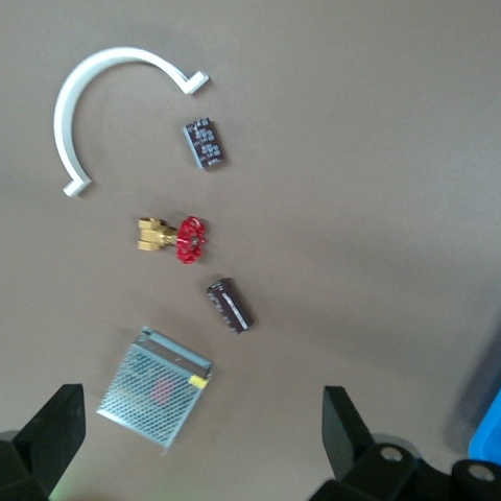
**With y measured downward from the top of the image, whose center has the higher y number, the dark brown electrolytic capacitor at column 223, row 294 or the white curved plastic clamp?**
the dark brown electrolytic capacitor

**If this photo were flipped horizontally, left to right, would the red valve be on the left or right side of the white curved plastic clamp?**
left

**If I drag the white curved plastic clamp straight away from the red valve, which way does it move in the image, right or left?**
left

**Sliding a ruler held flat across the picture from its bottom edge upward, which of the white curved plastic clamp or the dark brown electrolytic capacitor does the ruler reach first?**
the dark brown electrolytic capacitor

